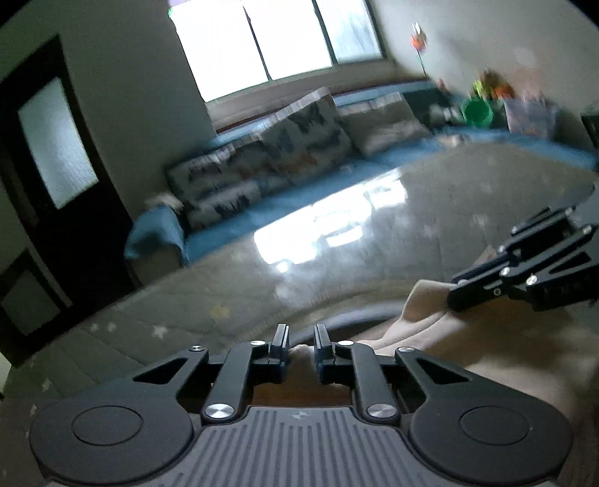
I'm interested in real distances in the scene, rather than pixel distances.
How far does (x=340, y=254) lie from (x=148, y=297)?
0.274m

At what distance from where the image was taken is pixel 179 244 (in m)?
1.044

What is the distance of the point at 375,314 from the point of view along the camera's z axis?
0.226 metres

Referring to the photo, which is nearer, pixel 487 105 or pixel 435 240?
pixel 435 240

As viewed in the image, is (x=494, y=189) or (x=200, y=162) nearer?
(x=494, y=189)

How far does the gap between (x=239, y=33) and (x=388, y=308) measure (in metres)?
2.597

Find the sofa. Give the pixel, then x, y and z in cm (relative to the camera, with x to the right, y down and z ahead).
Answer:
(261,168), at (-22.2, -53.4, 150.5)

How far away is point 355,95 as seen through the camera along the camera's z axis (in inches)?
69.57

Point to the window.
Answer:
(270, 41)

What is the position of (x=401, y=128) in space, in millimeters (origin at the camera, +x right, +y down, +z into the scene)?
(643, -866, 1557)

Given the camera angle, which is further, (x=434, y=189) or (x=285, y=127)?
(x=285, y=127)

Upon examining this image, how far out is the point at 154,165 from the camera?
151.2 cm

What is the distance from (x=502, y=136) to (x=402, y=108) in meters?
0.712

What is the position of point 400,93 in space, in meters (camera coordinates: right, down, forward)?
(0.713, -1.224, 1.648)

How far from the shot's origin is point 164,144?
58.56 inches

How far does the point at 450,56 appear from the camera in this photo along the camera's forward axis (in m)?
1.526

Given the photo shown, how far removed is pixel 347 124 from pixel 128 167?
4.663ft

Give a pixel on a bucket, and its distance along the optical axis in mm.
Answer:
(477, 111), 1418 mm

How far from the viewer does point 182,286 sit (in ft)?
1.166

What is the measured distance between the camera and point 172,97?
1.378 m
